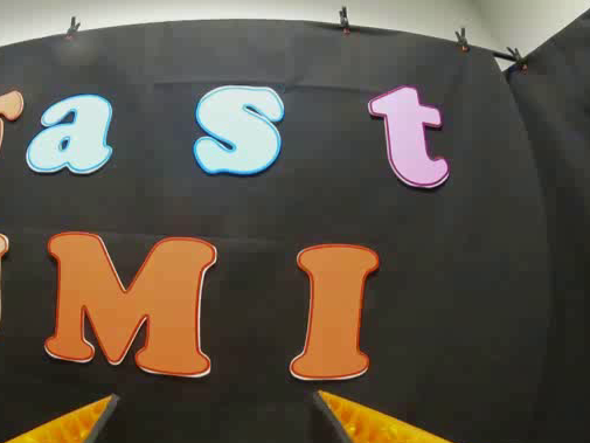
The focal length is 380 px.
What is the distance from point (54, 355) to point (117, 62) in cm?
80.2

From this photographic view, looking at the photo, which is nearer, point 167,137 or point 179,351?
point 179,351

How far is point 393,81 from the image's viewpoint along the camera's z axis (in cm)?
89.4

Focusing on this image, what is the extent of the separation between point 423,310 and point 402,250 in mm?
150

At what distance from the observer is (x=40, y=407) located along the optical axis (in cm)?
57.2

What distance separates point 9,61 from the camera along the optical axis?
737 millimetres

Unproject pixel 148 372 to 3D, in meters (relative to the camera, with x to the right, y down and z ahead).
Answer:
(-0.272, 0.337, 0.635)

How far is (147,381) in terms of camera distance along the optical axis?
63.0 centimetres

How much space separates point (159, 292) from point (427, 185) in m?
0.637

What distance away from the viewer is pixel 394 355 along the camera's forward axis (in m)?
0.715

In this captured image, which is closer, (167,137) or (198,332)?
(198,332)

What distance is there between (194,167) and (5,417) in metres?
0.798

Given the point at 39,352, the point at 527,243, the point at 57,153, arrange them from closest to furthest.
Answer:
1. the point at 39,352
2. the point at 57,153
3. the point at 527,243

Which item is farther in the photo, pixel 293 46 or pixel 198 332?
pixel 293 46

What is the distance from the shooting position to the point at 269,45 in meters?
0.861

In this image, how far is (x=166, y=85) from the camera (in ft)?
2.563

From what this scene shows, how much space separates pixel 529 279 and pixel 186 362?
2.706 feet

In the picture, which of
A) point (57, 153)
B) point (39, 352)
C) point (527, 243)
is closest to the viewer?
point (39, 352)

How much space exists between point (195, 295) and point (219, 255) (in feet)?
0.323

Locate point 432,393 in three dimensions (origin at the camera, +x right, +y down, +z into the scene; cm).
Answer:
(32.3, 41.1, 70.2)

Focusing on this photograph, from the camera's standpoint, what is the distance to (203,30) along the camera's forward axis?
2.765 ft

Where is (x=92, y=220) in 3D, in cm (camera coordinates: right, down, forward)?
(-40.9, -0.5, 68.3)

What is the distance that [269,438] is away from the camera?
63.7 centimetres
